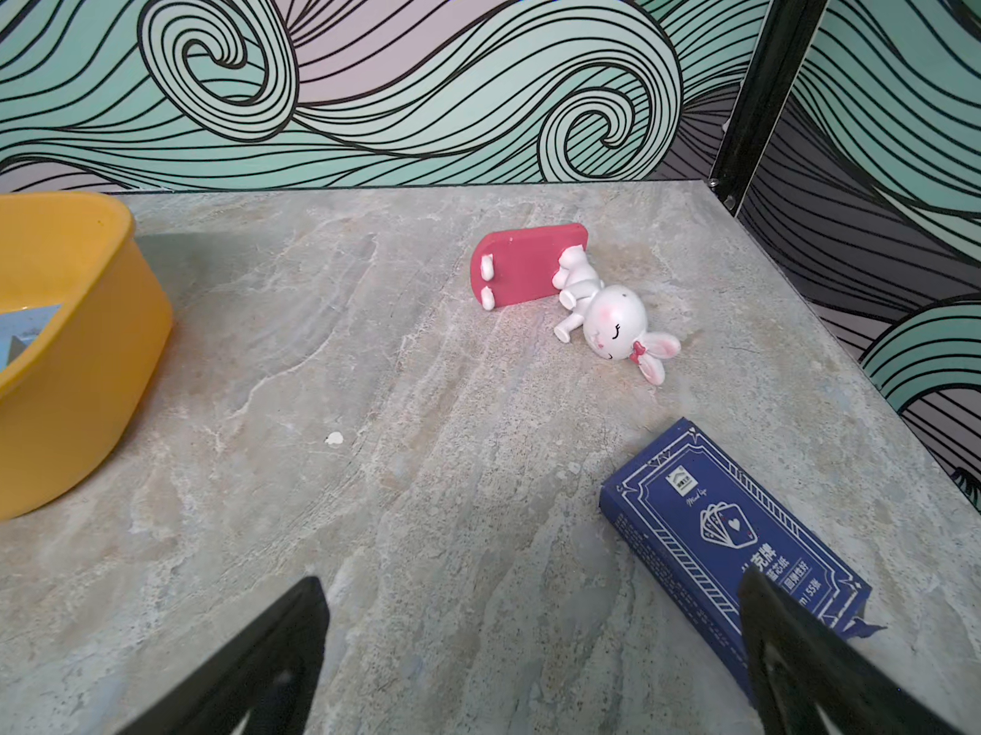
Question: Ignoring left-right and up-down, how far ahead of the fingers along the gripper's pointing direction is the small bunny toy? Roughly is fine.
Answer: Around 17 centimetres to go.

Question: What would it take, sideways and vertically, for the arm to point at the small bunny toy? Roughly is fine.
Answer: 5 centimetres right and 0 centimetres up, roughly.

